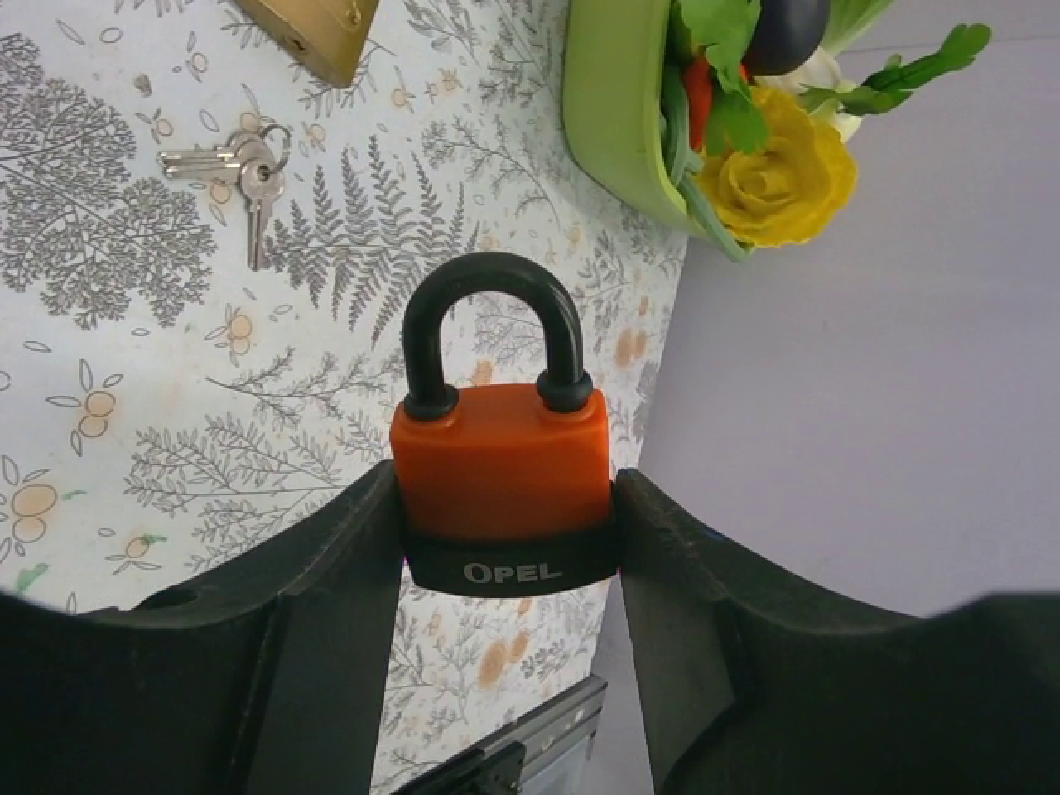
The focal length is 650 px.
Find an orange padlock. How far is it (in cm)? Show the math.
Location: (502, 464)
Endpoints: (392, 432), (606, 416)
Span in the image = sqrt((606 - 392)^2 + (432 - 416)^2) = 215 px
Actual span ≈ 4.1 cm
Depth = focal length * actual span / span in the image = 650 * 4.1 / 215 = 12.4 cm
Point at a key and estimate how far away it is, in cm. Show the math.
Location: (259, 181)
Endpoints: (261, 159), (261, 247)
Span in the image = 247 - 159 = 88 px
Actual span ≈ 3.4 cm
Depth = focal length * actual span / span in the image = 650 * 3.4 / 88 = 25.1 cm
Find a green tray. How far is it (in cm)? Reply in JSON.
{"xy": [616, 37], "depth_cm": 39.0}
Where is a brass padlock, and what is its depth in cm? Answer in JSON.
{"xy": [322, 33], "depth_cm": 25.4}
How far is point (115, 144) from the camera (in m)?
0.21
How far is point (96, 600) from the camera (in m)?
0.23
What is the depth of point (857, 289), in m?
0.66
